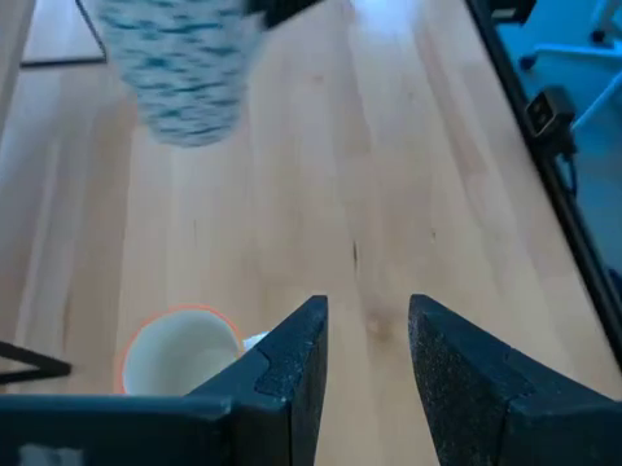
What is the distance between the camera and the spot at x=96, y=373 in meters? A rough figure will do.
Measured from the camera, the spot at x=96, y=373 is 0.39 meters away.

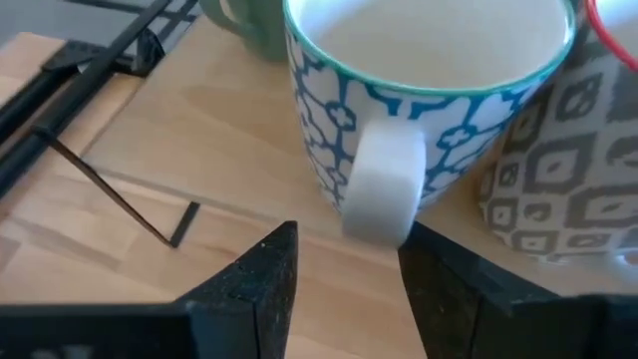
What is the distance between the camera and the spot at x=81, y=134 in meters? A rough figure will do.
Measured from the camera, the spot at x=81, y=134 is 0.39 meters away.

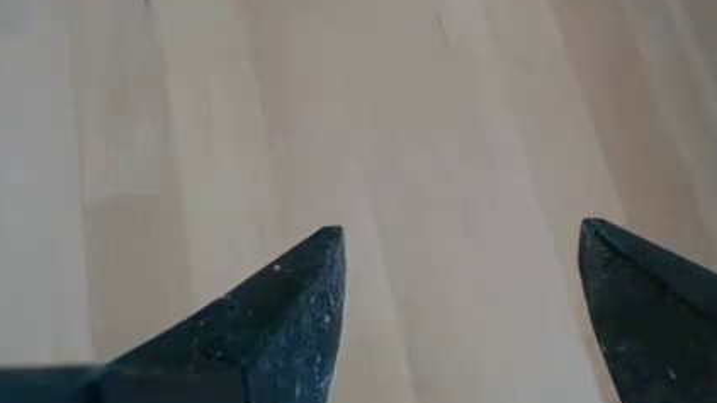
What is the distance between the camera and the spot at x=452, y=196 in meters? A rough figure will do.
Measured from the camera, the spot at x=452, y=196 is 0.30 meters away.

